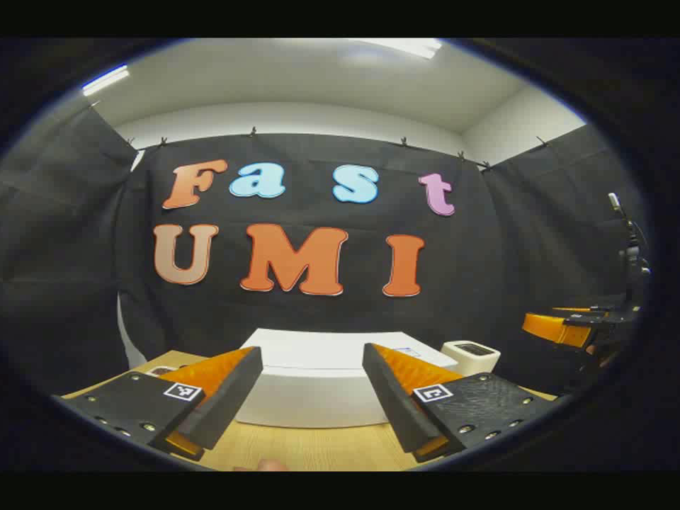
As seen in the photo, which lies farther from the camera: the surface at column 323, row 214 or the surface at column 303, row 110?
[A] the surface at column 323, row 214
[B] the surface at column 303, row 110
[B]
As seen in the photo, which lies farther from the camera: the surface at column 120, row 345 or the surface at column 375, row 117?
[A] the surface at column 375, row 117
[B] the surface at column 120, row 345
[A]
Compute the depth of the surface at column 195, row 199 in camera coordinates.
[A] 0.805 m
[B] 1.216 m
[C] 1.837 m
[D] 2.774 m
[A]
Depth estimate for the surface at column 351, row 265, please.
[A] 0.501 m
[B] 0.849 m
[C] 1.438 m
[B]
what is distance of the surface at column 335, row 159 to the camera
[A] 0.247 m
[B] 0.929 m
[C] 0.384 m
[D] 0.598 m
[B]
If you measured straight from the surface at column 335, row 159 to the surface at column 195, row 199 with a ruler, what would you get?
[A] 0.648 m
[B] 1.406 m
[A]
